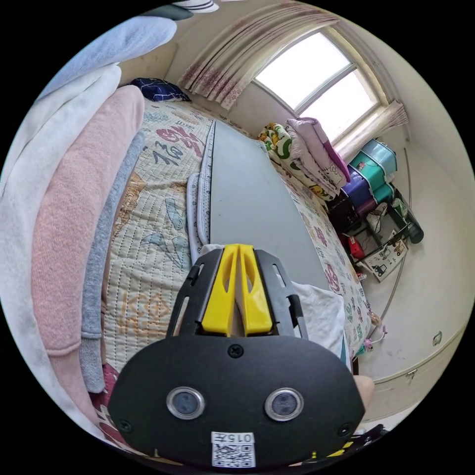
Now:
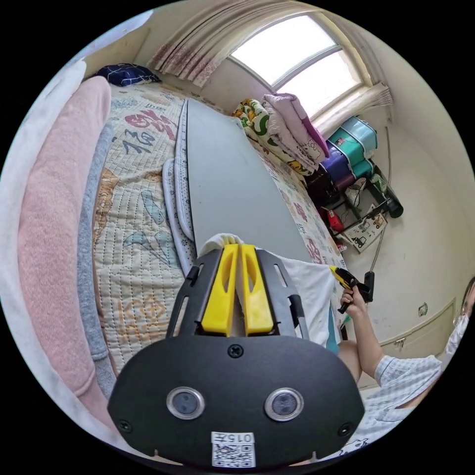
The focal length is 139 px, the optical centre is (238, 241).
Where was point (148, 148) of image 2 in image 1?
[176, 161]
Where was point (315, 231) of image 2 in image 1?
[334, 256]
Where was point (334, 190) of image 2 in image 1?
[355, 216]
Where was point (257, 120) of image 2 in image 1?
[280, 144]
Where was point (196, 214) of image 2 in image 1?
[214, 225]
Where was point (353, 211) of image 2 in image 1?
[374, 238]
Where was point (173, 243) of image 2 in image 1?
[188, 249]
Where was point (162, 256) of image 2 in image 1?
[176, 259]
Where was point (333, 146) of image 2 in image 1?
[355, 171]
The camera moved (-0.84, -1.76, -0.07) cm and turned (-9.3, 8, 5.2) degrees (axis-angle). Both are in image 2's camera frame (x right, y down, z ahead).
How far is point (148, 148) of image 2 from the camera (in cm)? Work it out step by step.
In image 1: (176, 161)
Lens distortion: too large to triangulate
Depth ≈ 27.9 cm
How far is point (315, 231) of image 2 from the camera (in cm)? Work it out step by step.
In image 1: (334, 256)
Lens distortion: too large to triangulate
Depth ≈ 89.1 cm
